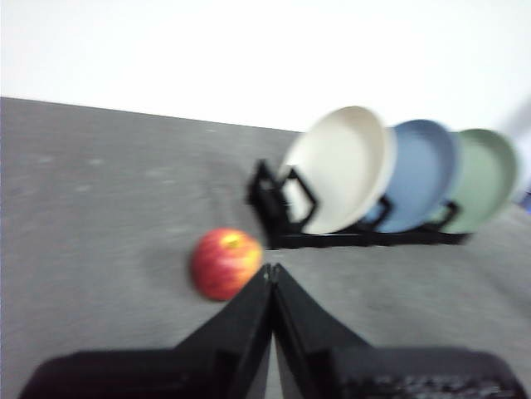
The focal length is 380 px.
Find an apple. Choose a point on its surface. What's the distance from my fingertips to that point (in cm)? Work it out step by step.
Where the fingertips would meet: at (271, 276), depth ~ 13.3 cm
Apple: at (225, 263), depth ~ 39.3 cm
Ahead = object depth - fingertip depth = 39.3 - 13.3 = 26.0 cm
Right of the fingertips ~ -4.8 cm
Down from the fingertips ~ 4.0 cm
Total distance = sqrt(ahead**2 + right**2 + down**2) = sqrt(26.0**2 + (-4.8)**2 + 4.0**2) = 26.7 cm
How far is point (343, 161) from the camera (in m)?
0.584
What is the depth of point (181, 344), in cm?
8.1
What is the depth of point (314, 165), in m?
0.622
